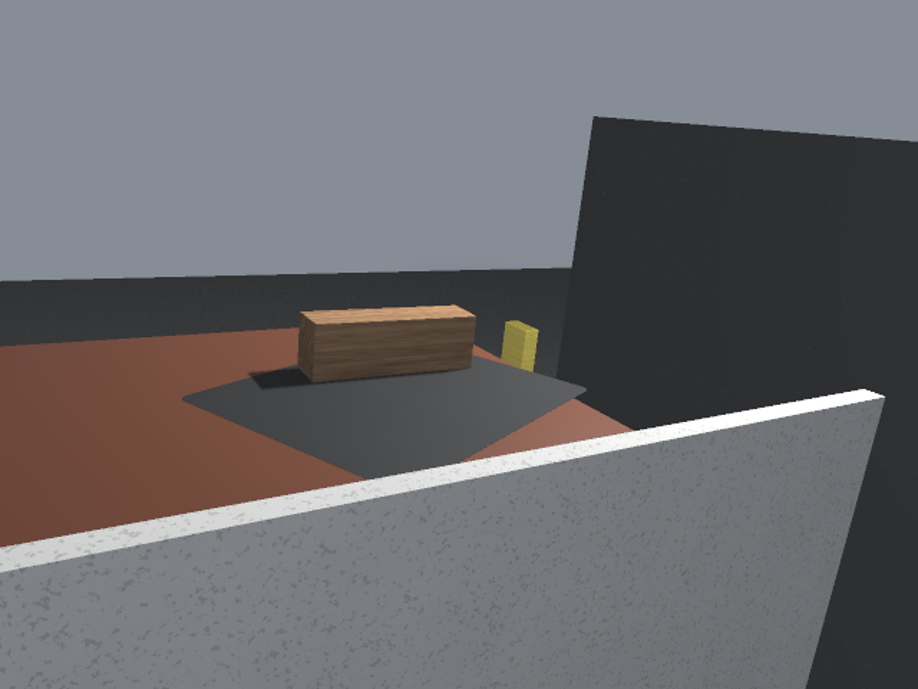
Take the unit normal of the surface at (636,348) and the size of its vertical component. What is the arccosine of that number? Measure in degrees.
90
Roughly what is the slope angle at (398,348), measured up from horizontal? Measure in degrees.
90
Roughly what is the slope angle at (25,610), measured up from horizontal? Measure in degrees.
90
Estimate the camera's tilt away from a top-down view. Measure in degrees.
74
